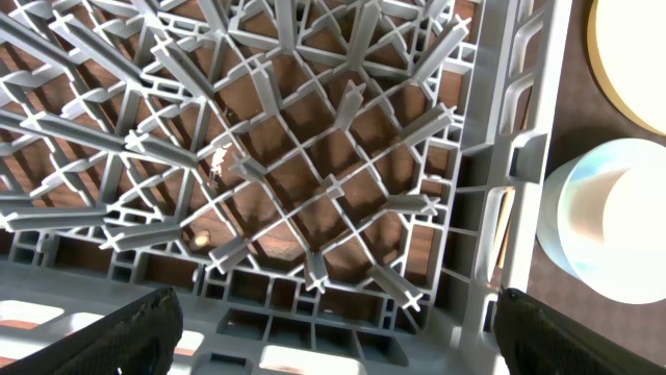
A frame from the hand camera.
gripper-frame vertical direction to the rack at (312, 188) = down
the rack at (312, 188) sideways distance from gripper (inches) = 0.7 to the left
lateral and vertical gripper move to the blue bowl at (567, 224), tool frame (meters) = 0.162 to the right and 0.053 down
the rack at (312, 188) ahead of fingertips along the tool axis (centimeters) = 17.5
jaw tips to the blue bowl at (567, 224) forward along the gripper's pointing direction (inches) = 5.0
